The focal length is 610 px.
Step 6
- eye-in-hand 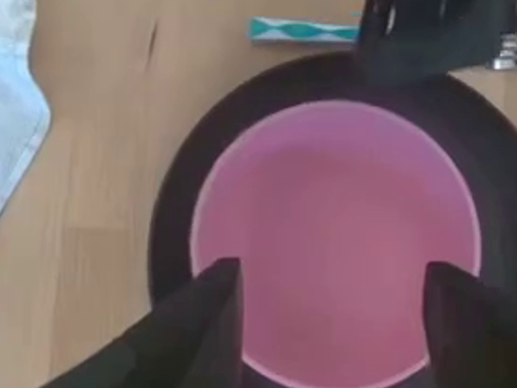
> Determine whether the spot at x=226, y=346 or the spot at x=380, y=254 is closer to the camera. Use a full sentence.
The nearer to the camera, of the spot at x=226, y=346 and the spot at x=380, y=254, is the spot at x=226, y=346.
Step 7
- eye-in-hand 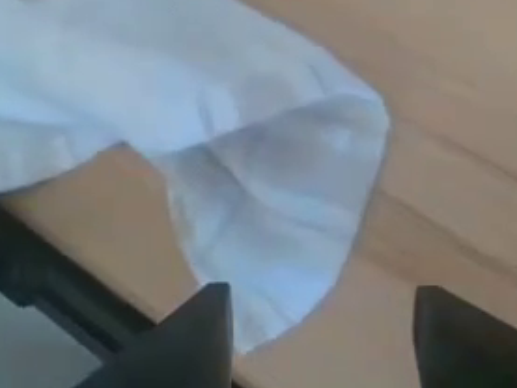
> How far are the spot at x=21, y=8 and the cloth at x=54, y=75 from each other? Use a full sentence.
Going straight from the spot at x=21, y=8 to the cloth at x=54, y=75 covers 5.1 centimetres.
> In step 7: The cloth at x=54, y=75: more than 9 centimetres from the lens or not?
yes
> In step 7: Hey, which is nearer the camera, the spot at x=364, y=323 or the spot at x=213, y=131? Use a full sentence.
Of the spot at x=364, y=323 and the spot at x=213, y=131, the one in front from the camera's view is the spot at x=213, y=131.
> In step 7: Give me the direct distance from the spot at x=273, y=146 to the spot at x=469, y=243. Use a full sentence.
The 3D distance between the spot at x=273, y=146 and the spot at x=469, y=243 comes to 7.5 centimetres.
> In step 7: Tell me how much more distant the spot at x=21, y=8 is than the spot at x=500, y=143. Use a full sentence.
The range offset of the spot at x=21, y=8 beyond the spot at x=500, y=143 is 4.1 centimetres.
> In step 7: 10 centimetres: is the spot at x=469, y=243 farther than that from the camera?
yes
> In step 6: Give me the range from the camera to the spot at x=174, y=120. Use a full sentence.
The spot at x=174, y=120 lies at roughly 39.3 centimetres from the camera.
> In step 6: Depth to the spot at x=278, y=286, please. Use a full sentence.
The range from the camera to the spot at x=278, y=286 is 35.8 centimetres.
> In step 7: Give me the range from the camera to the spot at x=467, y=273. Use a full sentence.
The image puts the spot at x=467, y=273 at a depth of 20.7 centimetres.
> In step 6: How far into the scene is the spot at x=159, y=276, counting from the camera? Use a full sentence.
The spot at x=159, y=276 appears at a camera distance of 34.4 centimetres.
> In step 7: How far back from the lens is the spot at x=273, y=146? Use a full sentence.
From the lens, the spot at x=273, y=146 is about 21.0 centimetres away.
